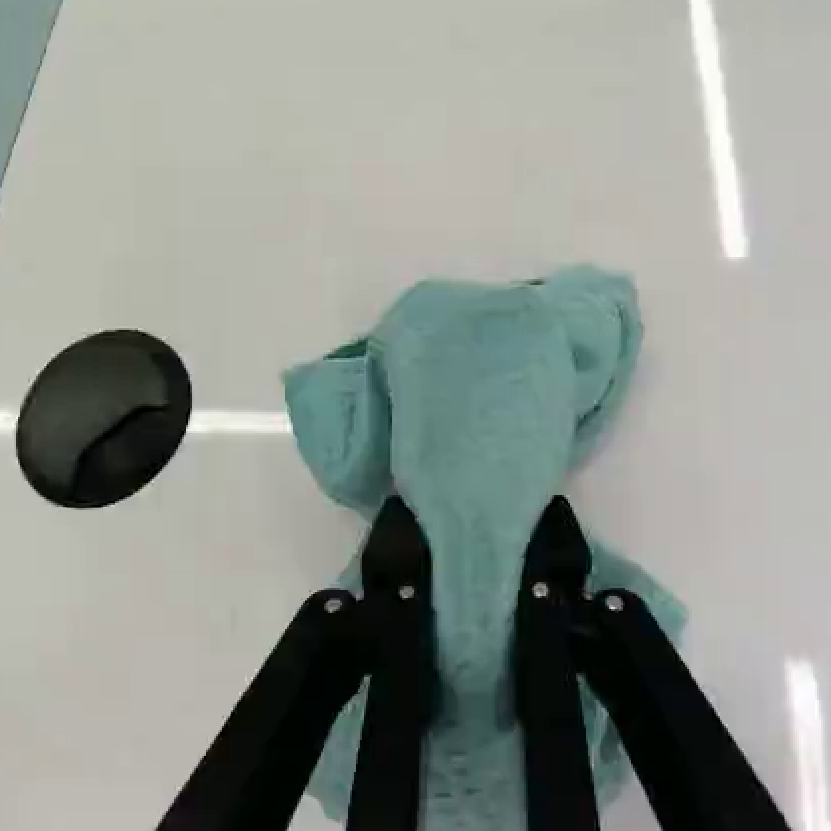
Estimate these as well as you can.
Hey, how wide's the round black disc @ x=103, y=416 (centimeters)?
9 centimeters
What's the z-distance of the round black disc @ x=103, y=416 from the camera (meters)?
0.23 meters
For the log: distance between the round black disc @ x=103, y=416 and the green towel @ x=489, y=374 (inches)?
8 inches
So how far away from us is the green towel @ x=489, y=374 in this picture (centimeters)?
13 centimeters
